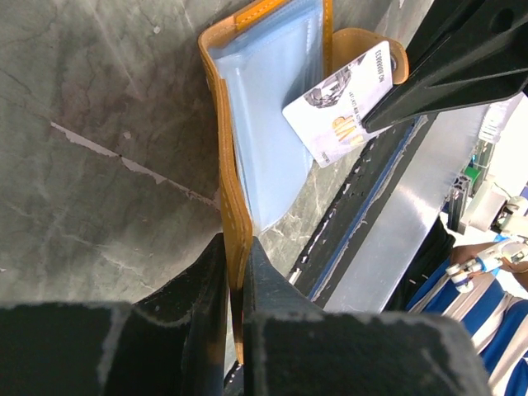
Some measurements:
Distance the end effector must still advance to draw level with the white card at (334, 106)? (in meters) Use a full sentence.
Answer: The along-axis distance from the fingertips to the white card at (334, 106) works out to 0.070 m.
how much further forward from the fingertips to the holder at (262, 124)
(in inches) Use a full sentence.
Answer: The axial distance from the jaws to the holder at (262, 124) is 1.9 in.
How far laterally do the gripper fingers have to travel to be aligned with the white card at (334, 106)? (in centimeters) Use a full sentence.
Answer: The off-center distance of the white card at (334, 106) from the gripper centerline is 4.7 cm right.
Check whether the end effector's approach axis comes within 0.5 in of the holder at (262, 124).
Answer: no
